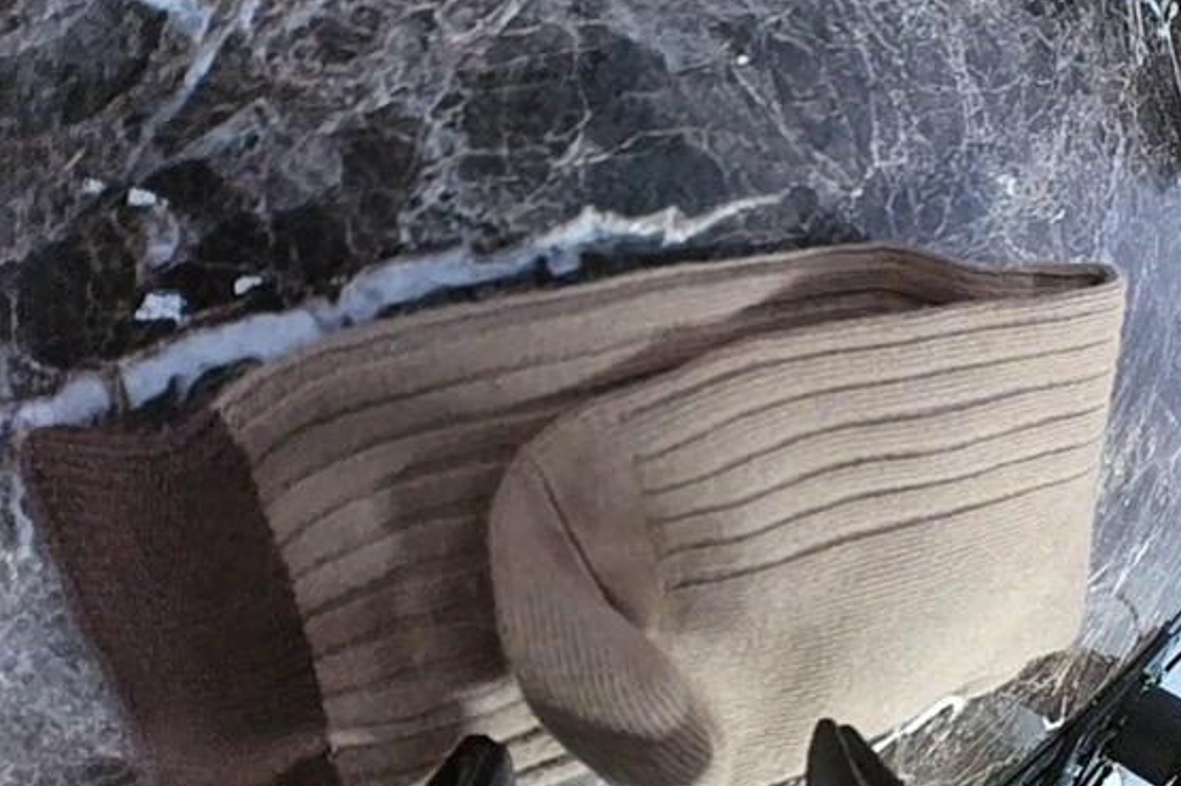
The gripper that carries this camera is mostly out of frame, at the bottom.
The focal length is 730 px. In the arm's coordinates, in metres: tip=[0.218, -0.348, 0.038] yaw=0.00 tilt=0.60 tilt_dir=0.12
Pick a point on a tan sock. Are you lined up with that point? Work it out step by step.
Tan sock: pixel (829, 519)
Spot straight below the gripper: (660, 759)
Error right in the picture ≈ 0.035 m
Error up in the picture ≈ 0.024 m
Picture right, in the arm's axes = (cos(yaw), sin(yaw)) = (cos(0.00), sin(0.00)) = (1.000, 0.000)
Picture up, in the arm's axes = (-sin(yaw), cos(yaw)) = (0.000, 1.000)
Move = error right · picture right + error up · picture up = 0.035 · (1.000, 0.000) + 0.024 · (0.000, 1.000) = (0.035, 0.024) m
New position = tip + move = (0.218, -0.348) + (0.035, 0.024) = (0.253, -0.324) m
Distance to move = √(0.035² + 0.024²) = 0.042 m
Lined up (within 0.02 m)? 0.042 ≥ 0.02, so no
